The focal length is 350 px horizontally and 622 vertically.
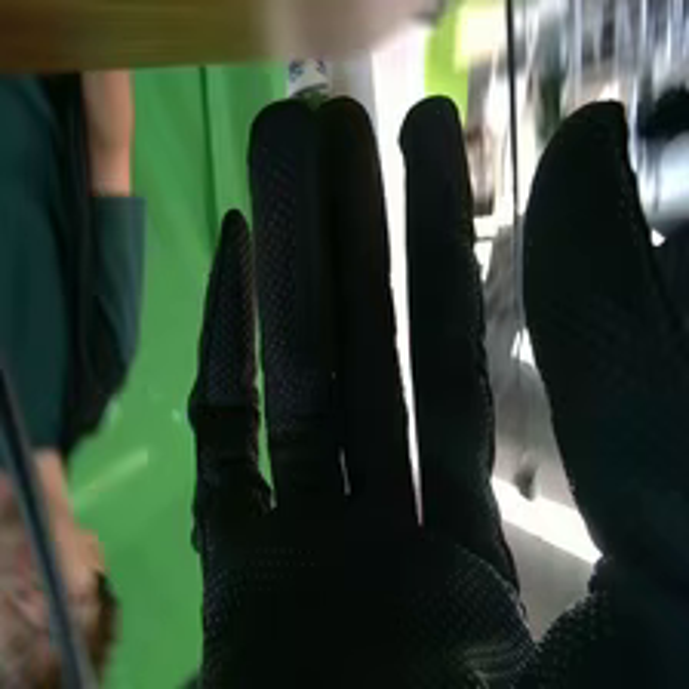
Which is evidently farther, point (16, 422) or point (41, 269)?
point (41, 269)

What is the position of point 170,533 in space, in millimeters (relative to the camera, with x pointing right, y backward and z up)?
(-643, -1254, -391)

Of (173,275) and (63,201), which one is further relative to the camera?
(173,275)

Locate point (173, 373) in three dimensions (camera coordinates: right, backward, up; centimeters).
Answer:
(-60.4, -120.0, -6.2)

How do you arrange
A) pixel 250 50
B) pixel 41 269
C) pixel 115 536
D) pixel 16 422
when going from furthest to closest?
pixel 115 536
pixel 41 269
pixel 250 50
pixel 16 422

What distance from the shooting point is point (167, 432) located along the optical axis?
1231 millimetres

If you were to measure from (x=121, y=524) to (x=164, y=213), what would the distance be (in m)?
0.60

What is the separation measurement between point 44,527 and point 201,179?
1.01 m

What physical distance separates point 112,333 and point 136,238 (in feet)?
0.37

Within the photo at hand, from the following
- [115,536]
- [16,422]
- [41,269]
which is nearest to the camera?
[16,422]

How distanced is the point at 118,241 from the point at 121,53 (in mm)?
394

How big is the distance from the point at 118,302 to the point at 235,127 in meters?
0.77

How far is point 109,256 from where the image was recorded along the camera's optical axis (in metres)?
0.64

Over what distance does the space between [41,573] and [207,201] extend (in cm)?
102.3

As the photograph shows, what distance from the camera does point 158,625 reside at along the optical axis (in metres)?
1.24

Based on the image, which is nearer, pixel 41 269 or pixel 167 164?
pixel 41 269

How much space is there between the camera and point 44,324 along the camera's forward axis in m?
0.61

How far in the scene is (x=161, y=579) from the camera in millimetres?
1240

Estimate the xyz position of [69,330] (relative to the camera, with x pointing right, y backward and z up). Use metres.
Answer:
(-0.520, -0.642, 0.012)

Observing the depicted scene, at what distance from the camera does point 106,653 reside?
67.8 cm

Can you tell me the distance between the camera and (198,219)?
1.23 meters

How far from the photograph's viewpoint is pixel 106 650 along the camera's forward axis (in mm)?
678

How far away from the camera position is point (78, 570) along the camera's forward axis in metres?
0.65
